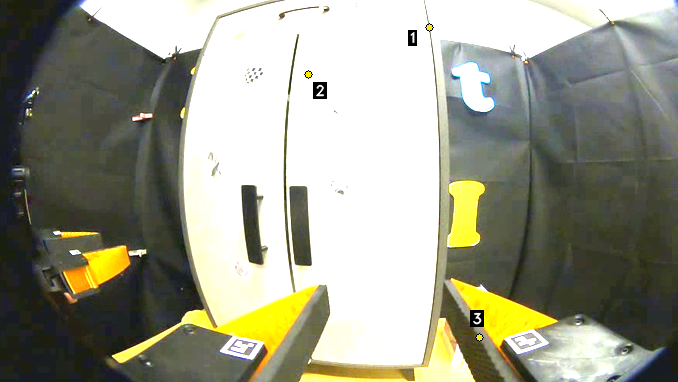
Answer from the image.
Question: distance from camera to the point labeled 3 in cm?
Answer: I'd say 7 centimetres.

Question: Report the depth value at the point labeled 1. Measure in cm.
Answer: Depth: 35 centimetres.

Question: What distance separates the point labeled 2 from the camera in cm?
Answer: Depth: 38 centimetres.

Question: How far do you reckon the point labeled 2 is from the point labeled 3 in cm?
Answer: About 44 centimetres.

